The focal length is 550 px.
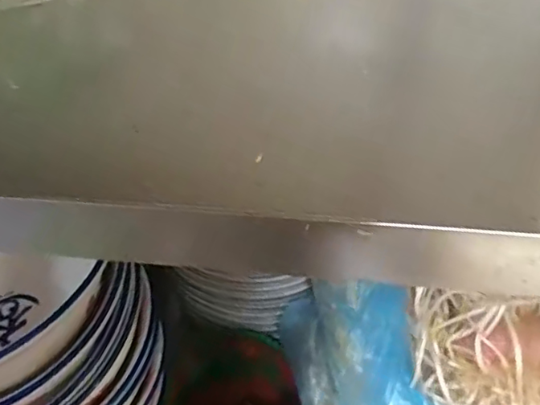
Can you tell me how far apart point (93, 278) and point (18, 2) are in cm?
21.1

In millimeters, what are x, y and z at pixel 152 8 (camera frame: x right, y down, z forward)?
(-97, -160, 434)

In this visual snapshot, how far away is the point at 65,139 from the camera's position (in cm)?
53.2

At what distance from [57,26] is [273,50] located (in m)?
0.199

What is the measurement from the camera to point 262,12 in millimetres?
490

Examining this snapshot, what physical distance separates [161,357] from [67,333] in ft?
0.509

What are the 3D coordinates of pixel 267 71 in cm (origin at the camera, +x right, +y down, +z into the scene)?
(-0.4, -12.9, 53.3)

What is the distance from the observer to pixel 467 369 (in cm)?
38.2

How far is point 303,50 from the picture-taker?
1.748ft

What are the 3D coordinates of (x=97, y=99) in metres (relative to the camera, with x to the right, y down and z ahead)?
(-0.168, -0.101, 0.520)

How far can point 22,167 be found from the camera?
522 millimetres

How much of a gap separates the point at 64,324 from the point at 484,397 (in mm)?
269

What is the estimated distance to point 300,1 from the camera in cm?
50.0

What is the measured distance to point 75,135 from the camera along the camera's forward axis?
53.6 centimetres

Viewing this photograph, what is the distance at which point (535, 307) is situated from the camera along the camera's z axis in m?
0.381

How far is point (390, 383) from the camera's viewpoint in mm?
385

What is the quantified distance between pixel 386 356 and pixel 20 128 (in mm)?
367
